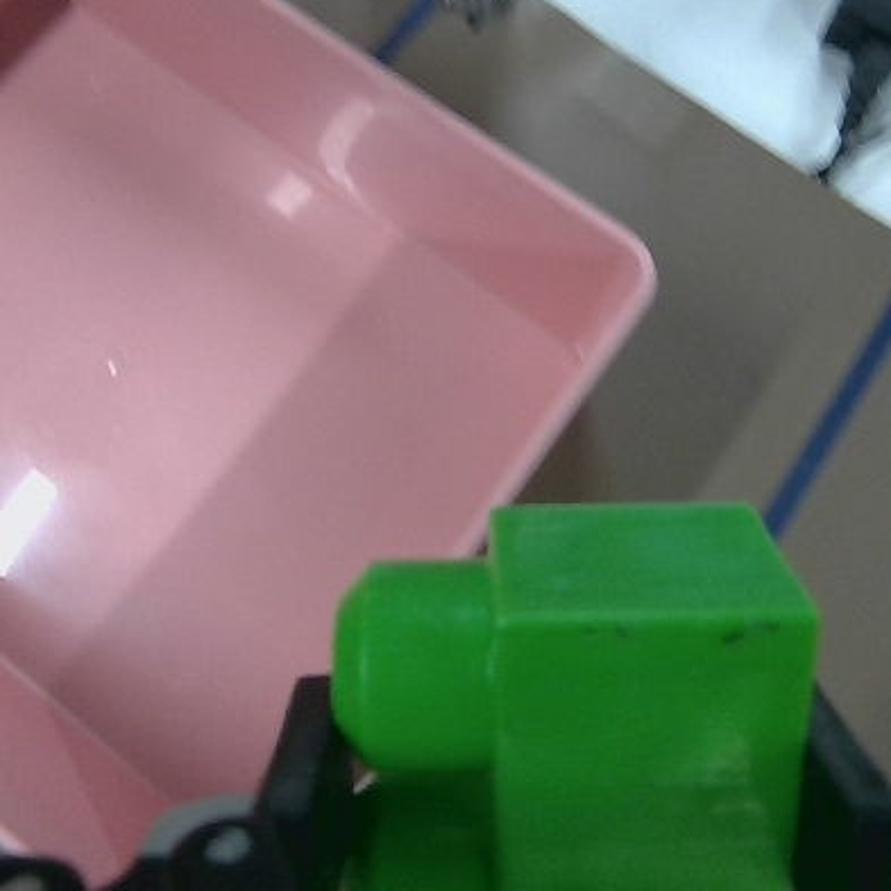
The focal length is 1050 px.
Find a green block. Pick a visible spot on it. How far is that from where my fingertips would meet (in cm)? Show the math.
Where the fingertips would meet: pixel (556, 734), depth ≈ 16.0 cm
Green block: pixel (615, 669), depth ≈ 12.4 cm
Ahead = object depth - fingertip depth = 12.4 - 16.0 = -3.6 cm
Right of the fingertips ≈ 0.5 cm
Down from the fingertips ≈ -2.1 cm
Distance = √(ahead² + right² + down²) = √((-3.6)² + 0.5² + (-2.1)²) = 4.2 cm
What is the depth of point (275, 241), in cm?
43.1
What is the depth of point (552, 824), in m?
0.128
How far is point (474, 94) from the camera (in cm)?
45.1
